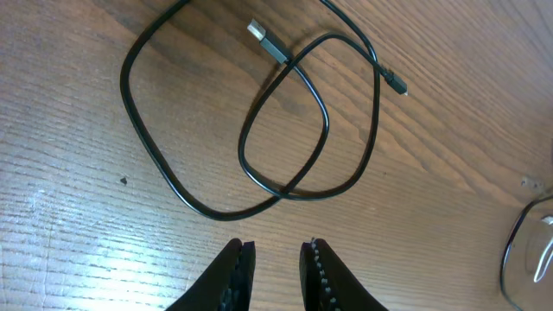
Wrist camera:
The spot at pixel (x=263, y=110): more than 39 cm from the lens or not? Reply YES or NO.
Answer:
NO
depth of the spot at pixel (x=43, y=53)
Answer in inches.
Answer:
5.8 in
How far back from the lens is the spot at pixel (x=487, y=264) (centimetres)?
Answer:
39.2 cm
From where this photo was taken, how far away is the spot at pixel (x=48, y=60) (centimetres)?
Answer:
14.8 cm
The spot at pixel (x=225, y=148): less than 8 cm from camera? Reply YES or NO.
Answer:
NO
